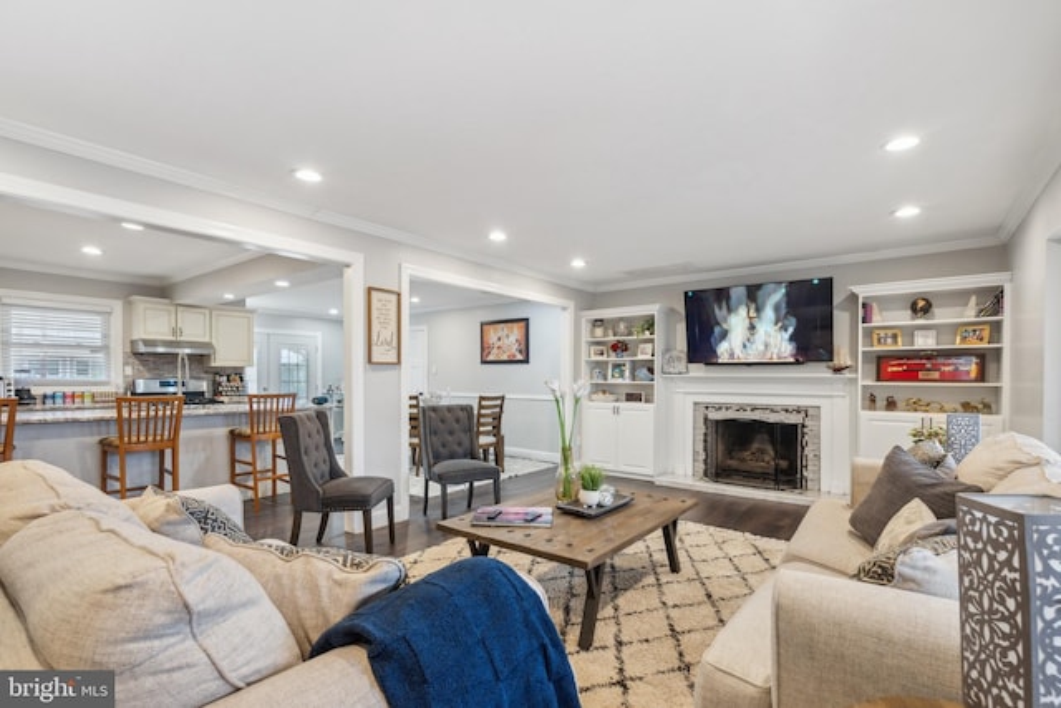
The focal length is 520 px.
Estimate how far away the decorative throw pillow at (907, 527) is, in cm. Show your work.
Opposite edges: (873, 551), (932, 511)
True size ≈ 27.1 cm
Apparent size = √((932 − 873)² + (551 − 511)²) = 71 px
Depth = focal length × true size ÷ apparent size = 520 × 27.1 ÷ 71 = 198.5 cm
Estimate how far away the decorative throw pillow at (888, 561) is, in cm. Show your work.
Opposite edges: (856, 579), (956, 539)
True size ≈ 30.2 cm
Apparent size = √((956 − 856)² + (579 − 539)²) = 108 px
Depth = focal length × true size ÷ apparent size = 520 × 30.2 ÷ 108 = 145.4 cm
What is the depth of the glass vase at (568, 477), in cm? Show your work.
Opposite edges: (567, 447), (567, 501)
True size ≈ 32.3 cm
Apparent size = 501 − 447 = 54 px
Depth = focal length × true size ÷ apparent size = 520 × 32.3 ÷ 54 = 311.0 cm
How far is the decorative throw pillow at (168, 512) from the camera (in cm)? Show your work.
Opposite edges: (146, 487), (199, 546)
True size ≈ 20.3 cm
Apparent size = √((199 − 146)² + (546 − 487)²) = 79 px
Depth = focal length × true size ÷ apparent size = 520 × 20.3 ÷ 79 = 133.6 cm
